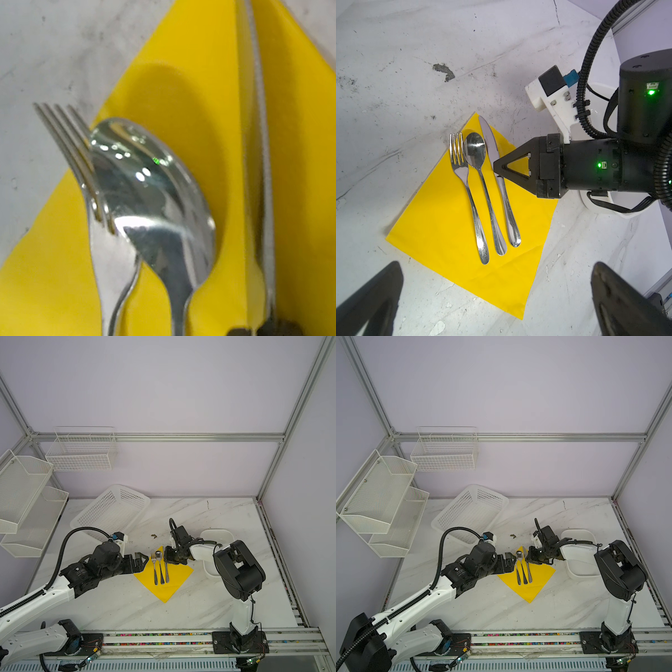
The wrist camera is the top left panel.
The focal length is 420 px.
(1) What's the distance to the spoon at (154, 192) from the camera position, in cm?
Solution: Roughly 9.9 cm.
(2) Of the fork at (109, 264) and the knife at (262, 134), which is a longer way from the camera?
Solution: The fork is more distant.
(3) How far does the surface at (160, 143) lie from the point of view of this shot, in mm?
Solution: Maybe 98 mm.
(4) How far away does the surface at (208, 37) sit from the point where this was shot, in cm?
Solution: 9.2 cm from the camera.
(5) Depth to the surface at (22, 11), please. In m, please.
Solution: Somewhere near 0.142 m.
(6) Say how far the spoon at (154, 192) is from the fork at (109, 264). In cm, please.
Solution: About 4.4 cm.
